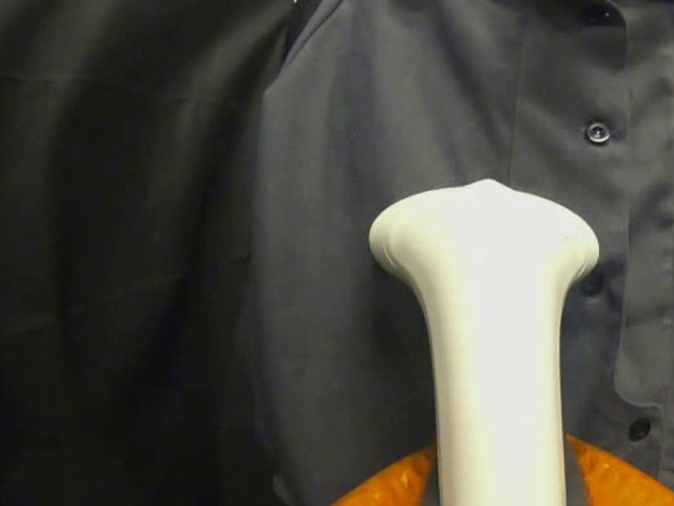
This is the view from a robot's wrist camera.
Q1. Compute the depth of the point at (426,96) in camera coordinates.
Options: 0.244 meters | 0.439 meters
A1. 0.244 meters

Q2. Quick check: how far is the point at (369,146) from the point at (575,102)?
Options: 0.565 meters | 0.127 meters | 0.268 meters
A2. 0.127 meters

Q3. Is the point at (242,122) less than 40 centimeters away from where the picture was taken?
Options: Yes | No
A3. No

